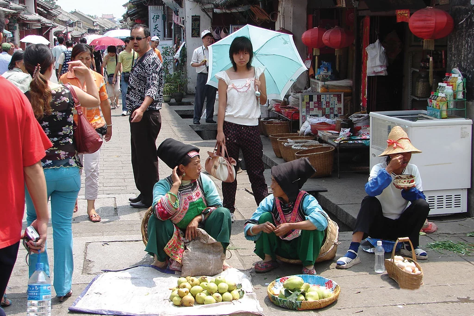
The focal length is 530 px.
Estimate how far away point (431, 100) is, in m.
5.863
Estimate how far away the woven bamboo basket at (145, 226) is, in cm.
444.9
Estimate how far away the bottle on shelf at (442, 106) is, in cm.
564.5
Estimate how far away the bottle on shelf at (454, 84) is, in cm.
561.3
